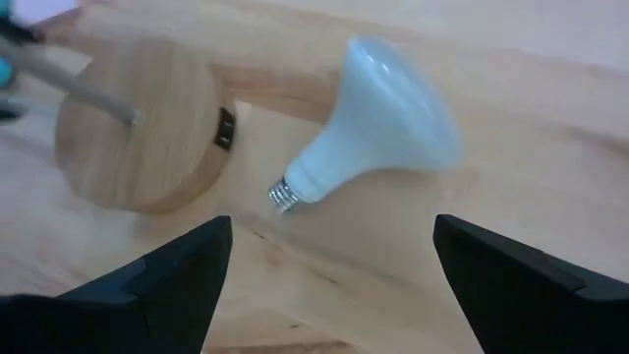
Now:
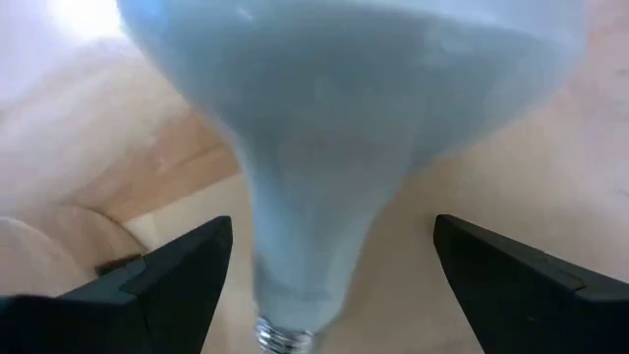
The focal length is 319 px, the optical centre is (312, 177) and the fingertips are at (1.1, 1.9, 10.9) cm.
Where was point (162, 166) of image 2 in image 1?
[274, 89]
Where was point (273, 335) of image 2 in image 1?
[282, 188]
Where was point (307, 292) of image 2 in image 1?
[312, 177]
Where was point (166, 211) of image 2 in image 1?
[259, 110]
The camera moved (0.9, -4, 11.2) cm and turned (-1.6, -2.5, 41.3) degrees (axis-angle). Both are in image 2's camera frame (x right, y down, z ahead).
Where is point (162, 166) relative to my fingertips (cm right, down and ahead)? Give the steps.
Match in image 1: (274, 89)
Lens distortion: small
With the camera's turn undone = (274, 89) rotated by (1.6, 2.5, -41.3) degrees = (235, 123)
Disparity in x = 235 - 162 = 73 px
Pixels from centre = 235 - 312 = -77 px
Depth = (focal length · move right - pixels from centre · move ahead) / disparity = (319 · 0.9 - (-77) · 11.2) / 73 = (287.1 - (-862.4)) / 73 = 1149.5 / 73 = 15.7 cm
Right of the camera = (x - centre x) · depth / focal length = (162 - 312) · 15.7 / 319 = -7.4 cm
Down from the camera = (y - centre y) · depth / focal length = (166 - 177) · 15.7 / 319 = -0.5 cm
Offset = (right, down, depth) - fingertips = (-7.4, -0.5, 15.7) - (1.1, 1.9, 10.9) = (-8.5, -2.4, 4.8) cm
If I closed now, would that point be between the fingertips? no
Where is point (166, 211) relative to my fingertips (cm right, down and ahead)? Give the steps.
Match in image 1: (259, 110)
Lens distortion: small
With the camera's turn undone = (259, 110) rotated by (1.6, 2.5, -41.3) degrees = (238, 149)
Disparity in x = 238 - 166 = 72 px
Pixels from centre = 238 - 312 = -74 px
Depth = (focal length · move right - pixels from centre · move ahead) / disparity = (319 · 0.9 - (-74) · 11.2) / 72 = (287.1 - (-828.8)) / 72 = 1115.9 / 72 = 15.5 cm
Right of the camera = (x - centre x) · depth / focal length = (166 - 312) · 15.5 / 319 = -7.1 cm
Down from the camera = (y - centre y) · depth / focal length = (211 - 177) · 15.5 / 319 = 1.7 cm
Offset = (right, down, depth) - fingertips = (-7.1, 1.7, 15.5) - (1.1, 1.9, 10.9) = (-8.2, -0.2, 4.6) cm
If I closed now, would that point be between the fingertips? no
